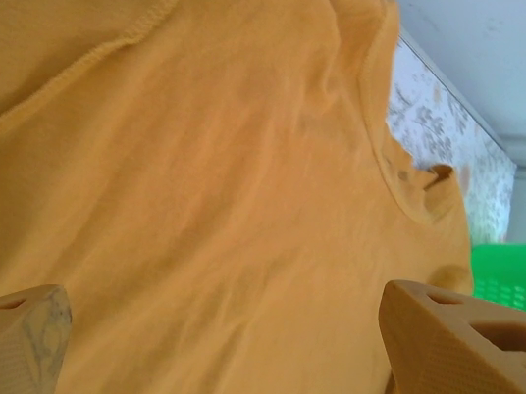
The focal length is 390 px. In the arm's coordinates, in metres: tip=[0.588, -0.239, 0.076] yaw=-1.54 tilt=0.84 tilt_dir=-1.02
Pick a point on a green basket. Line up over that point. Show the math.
Green basket: pixel (502, 267)
Where the gripper would land: (107, 251)
Gap right in the image ≈ 0.436 m
Gap up in the image ≈ -0.107 m
Image right, in the arm's axes = (cos(yaw), sin(yaw)) = (cos(-1.54), sin(-1.54)) = (0.031, -1.000)
Image up, in the arm's axes = (-sin(yaw), cos(yaw)) = (1.000, 0.031)
Move = gap right × image right + gap up × image up = 0.436 × (0.031, -1.000) + (-0.107) × (1.000, 0.031) = (-0.093, -0.439) m
New position = tip + move = (0.588, -0.239) + (-0.093, -0.439) = (0.495, -0.678) m
Length of the move = √((-0.093)² + (-0.439)²) = 0.449 m
Lined up before moving (within 0.02 m)? 0.449 ≥ 0.02, so no
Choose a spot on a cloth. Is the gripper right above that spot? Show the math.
Cloth: pixel (147, 131)
Where the gripper would land: (107, 251)
Gap right in the image ≈ 0.017 m
Gap up in the image ≈ 0.042 m
Image right, in the arm's axes = (cos(yaw), sin(yaw)) = (cos(-1.54), sin(-1.54)) = (0.031, -1.000)
Image up, in the arm's axes = (-sin(yaw), cos(yaw)) = (1.000, 0.031)
Move = gap right × image right + gap up × image up = 0.017 × (0.031, -1.000) + 0.042 × (1.000, 0.031) = (0.043, -0.016) m
New position = tip + move = (0.588, -0.239) + (0.043, -0.016) = (0.631, -0.255) m
Length of the move = √(0.043² + (-0.016)²) = 0.046 m
Lined up (within 0.02 m)? 0.046 ≥ 0.02, so no
